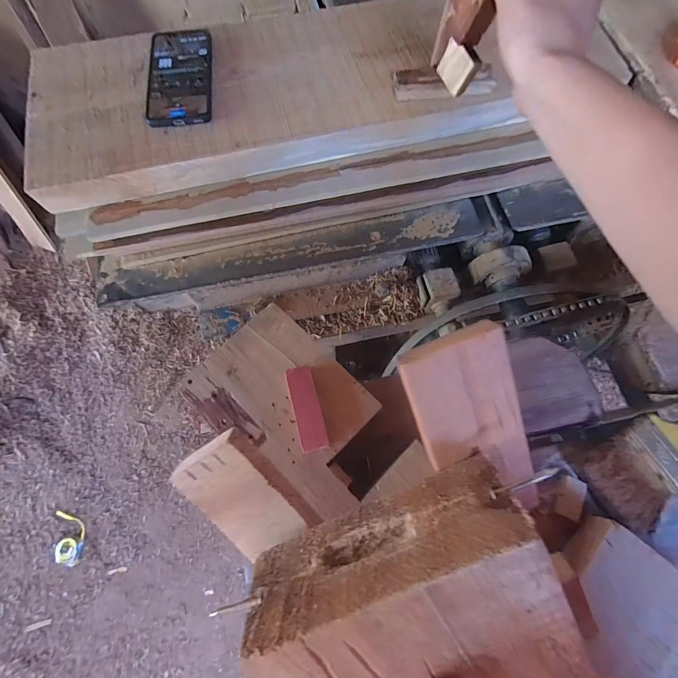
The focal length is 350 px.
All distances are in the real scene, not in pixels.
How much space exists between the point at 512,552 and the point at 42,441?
5.128ft

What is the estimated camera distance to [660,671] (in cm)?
24.3

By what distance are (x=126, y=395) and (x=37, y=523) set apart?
44.7 centimetres

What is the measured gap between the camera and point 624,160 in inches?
8.82

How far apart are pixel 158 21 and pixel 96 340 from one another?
1304 mm

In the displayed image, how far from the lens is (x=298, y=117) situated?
450mm

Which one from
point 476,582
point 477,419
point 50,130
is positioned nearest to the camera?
point 476,582

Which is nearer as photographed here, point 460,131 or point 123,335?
point 460,131

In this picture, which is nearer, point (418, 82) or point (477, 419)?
point (477, 419)

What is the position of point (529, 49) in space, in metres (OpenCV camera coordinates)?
(0.147, -0.224, 0.273)

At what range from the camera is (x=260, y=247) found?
1.657 ft

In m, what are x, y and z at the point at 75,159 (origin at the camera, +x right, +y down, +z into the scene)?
(-0.321, -0.218, 0.431)

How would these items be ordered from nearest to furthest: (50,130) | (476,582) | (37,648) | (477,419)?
(476,582), (477,419), (50,130), (37,648)

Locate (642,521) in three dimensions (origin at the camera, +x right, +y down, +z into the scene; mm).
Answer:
(252, 151, 293)

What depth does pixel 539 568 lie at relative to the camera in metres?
0.104

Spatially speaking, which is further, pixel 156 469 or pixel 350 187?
pixel 156 469

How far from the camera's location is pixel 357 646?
11.1cm

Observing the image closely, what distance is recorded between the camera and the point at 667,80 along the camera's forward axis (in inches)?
18.29

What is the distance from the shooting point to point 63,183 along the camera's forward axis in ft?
1.383

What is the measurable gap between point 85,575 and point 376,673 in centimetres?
137.2

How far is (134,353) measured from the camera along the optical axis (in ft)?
4.352

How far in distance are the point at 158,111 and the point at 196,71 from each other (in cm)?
8.4

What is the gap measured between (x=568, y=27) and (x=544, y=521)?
1.291ft
